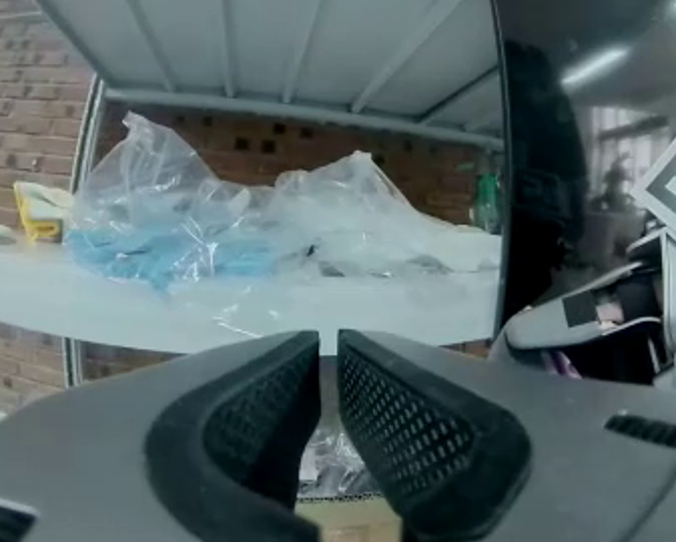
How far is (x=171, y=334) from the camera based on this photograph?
0.21m

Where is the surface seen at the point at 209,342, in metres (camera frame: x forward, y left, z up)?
(0.217, 0.092, -0.055)

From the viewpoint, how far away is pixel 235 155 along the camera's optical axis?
2.781ft

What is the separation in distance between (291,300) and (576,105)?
0.968 feet

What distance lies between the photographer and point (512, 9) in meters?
0.18

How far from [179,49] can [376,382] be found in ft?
2.44

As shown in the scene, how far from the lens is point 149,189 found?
200mm

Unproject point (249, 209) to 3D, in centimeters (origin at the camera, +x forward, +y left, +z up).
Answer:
(32.8, 9.9, 6.6)

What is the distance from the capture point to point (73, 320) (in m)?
0.19

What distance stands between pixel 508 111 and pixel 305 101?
2.424 feet

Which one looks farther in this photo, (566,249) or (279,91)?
(279,91)

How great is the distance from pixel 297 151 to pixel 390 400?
91.2 centimetres

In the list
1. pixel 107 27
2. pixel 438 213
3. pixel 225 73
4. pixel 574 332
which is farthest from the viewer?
pixel 438 213

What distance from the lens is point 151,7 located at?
347 millimetres

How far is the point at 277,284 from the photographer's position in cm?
24.2

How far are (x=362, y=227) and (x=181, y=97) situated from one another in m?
0.71

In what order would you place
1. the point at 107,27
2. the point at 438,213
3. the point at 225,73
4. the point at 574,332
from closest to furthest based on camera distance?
the point at 574,332
the point at 107,27
the point at 225,73
the point at 438,213

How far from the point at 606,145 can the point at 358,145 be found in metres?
0.82

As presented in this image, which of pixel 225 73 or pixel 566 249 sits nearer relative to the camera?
pixel 566 249

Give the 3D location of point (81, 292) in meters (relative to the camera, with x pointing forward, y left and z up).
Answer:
(0.192, 0.190, -0.027)

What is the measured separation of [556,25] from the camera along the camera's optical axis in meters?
0.18

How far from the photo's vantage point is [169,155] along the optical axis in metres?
0.20

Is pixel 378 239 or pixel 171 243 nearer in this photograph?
pixel 171 243
